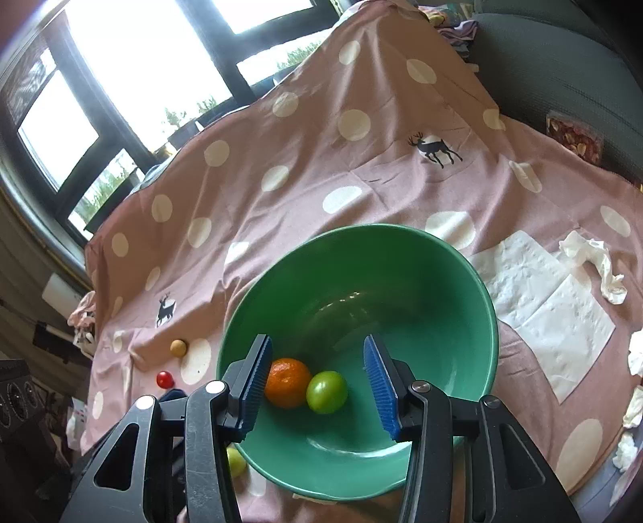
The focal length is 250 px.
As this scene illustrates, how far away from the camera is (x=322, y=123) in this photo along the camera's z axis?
0.446 meters

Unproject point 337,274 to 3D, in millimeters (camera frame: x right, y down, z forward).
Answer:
(16, -2, 233)

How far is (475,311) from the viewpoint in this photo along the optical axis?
0.133m

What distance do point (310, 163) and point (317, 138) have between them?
61mm

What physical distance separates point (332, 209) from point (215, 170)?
0.319 metres

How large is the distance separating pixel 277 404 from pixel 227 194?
1.448ft

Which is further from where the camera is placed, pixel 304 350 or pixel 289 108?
pixel 289 108

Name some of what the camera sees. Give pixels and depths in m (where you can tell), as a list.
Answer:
- grey sofa (563, 60)
- green bowl (459, 260): 0.142 m
- green fruit (326, 391): 0.178 m

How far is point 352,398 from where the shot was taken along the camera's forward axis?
193mm

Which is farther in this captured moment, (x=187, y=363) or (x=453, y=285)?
(x=187, y=363)

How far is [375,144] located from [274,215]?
0.229 metres

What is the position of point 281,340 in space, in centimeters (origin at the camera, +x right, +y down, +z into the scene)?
(-3.8, 6.2, 23.3)

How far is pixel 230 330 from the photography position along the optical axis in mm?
200

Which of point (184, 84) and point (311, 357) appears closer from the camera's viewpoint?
point (311, 357)

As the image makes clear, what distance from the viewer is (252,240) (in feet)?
1.264

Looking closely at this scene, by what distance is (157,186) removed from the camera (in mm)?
497

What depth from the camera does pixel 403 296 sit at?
0.704 ft

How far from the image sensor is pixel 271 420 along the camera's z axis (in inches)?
7.17
